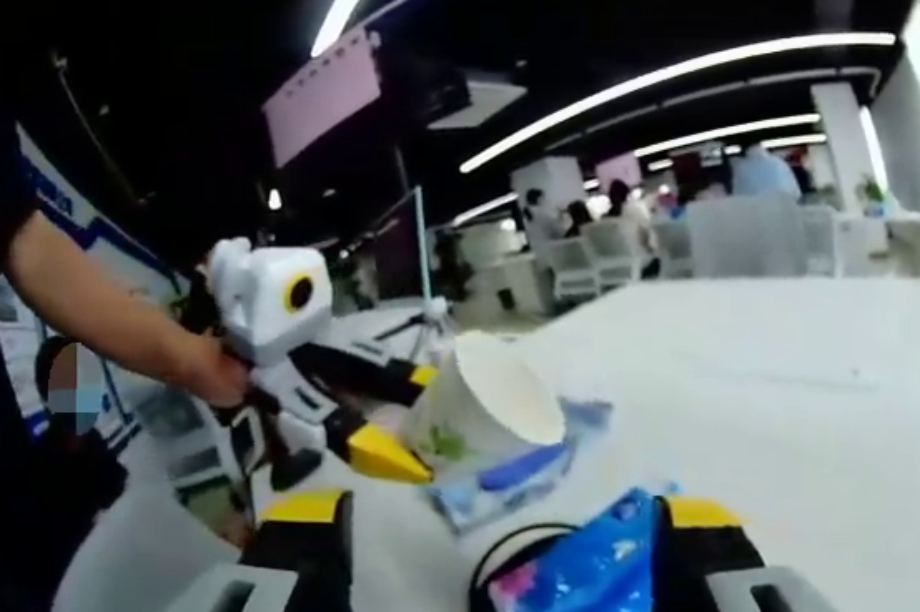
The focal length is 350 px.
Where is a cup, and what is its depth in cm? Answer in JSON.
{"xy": [486, 411], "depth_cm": 15.8}
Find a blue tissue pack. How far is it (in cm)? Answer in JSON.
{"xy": [474, 501], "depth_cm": 31.3}
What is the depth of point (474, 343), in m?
0.18
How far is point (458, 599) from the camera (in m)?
0.21
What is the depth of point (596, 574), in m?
0.17
